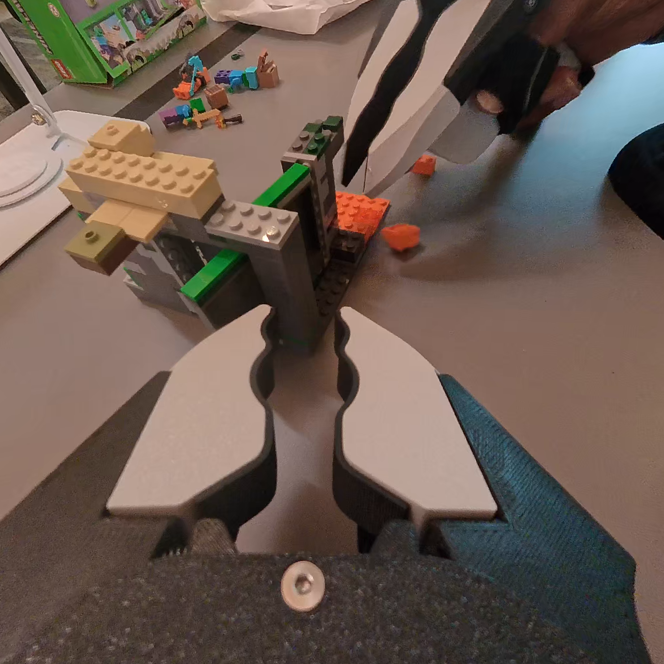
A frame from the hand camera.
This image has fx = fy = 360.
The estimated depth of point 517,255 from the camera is 21.9 cm.
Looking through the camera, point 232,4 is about 46.3 cm away.
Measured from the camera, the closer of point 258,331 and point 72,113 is point 258,331.
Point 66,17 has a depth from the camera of 36.1 cm.
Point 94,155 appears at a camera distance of 14.4 cm.
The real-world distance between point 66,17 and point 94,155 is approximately 37.5 cm.
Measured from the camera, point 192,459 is 6.8 cm away.
